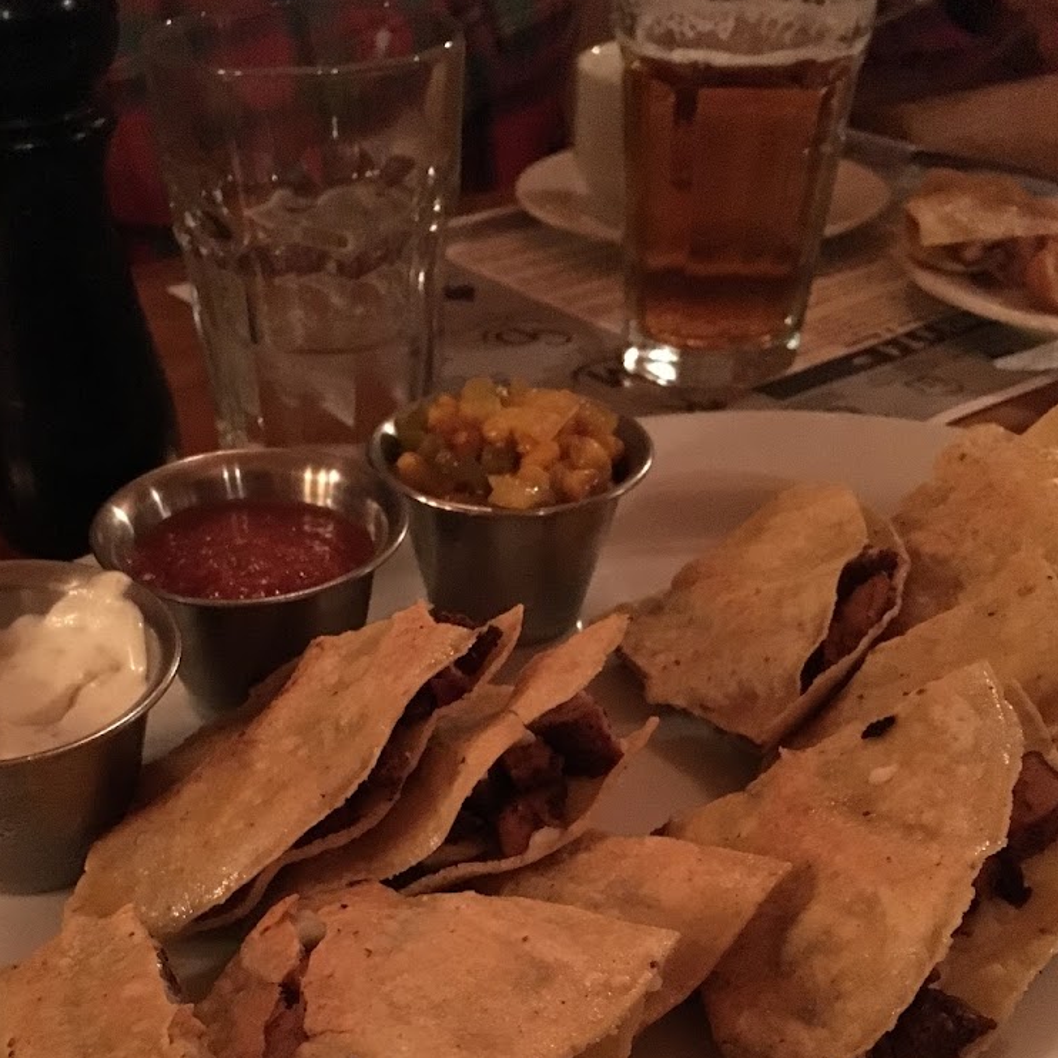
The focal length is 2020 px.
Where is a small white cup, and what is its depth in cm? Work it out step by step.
Pixel: (601, 129)
Endpoints: (598, 43), (606, 220)
Apparent size = √((606 - 598)² + (220 - 43)²) = 177 px
Physical size ≈ 6.1 cm
Distance = focal length · physical size / apparent size = 2020 · 6.1 / 177 = 69.6 cm
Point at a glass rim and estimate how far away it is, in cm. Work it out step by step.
Pixel: (315, 6)
Endpoints: (144, 37), (462, 34)
Apparent size = √((462 - 144)² + (37 - 34)²) = 318 px
Physical size ≈ 9.5 cm
Distance = focal length · physical size / apparent size = 2020 · 9.5 / 318 = 60.3 cm
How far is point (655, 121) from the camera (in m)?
0.602
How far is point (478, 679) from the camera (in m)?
0.470
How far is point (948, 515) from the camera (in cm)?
50.8
